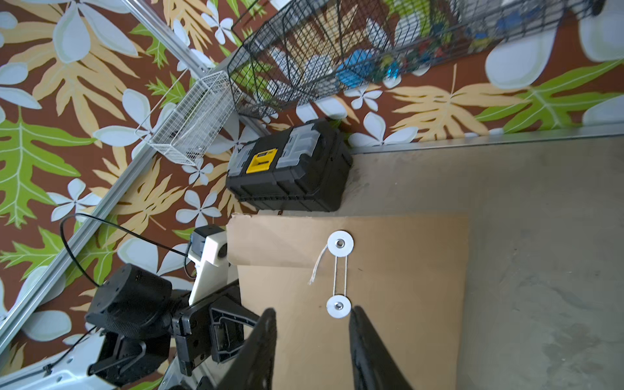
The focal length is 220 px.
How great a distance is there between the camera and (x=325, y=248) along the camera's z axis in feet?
0.66

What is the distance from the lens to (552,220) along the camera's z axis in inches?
13.56

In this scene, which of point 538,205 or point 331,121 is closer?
point 538,205

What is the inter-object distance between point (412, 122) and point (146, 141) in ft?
2.46

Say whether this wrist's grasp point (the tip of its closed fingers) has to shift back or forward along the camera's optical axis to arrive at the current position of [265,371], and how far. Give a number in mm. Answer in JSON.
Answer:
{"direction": "back", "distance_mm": 18}

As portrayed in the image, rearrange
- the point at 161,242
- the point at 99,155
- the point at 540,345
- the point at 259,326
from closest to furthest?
1. the point at 259,326
2. the point at 540,345
3. the point at 99,155
4. the point at 161,242

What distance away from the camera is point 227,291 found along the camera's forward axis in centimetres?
27.8

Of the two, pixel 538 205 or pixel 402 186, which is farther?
pixel 402 186

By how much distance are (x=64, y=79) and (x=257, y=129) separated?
0.52 meters

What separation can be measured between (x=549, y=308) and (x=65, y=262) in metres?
0.96

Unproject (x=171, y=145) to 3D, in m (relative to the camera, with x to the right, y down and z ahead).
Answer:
(-0.349, -0.115, 0.547)

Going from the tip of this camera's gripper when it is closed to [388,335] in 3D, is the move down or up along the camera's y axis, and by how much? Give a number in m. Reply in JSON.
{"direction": "down", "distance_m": 0.067}

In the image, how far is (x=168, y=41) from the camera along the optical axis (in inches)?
25.86

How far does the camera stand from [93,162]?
1.870 feet

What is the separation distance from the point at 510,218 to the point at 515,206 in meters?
0.02

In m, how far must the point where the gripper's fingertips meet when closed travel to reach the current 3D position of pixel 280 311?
0.15

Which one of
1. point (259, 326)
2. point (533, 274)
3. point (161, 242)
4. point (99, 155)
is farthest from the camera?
point (161, 242)

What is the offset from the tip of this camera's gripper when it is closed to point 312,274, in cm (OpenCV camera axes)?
(0.1, 2.1, 11.6)

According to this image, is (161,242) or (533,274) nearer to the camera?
(533,274)

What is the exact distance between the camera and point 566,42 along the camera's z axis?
0.32 meters

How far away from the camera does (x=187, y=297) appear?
30.0 cm

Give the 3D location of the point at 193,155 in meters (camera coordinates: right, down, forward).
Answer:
(-0.321, -0.099, 0.598)

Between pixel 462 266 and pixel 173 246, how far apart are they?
799 millimetres

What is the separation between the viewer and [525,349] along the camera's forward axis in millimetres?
295

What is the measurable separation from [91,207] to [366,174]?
2.428ft

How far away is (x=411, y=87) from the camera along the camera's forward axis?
48.3 cm

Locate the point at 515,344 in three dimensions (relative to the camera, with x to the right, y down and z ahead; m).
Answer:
(0.284, 0.194, 0.302)
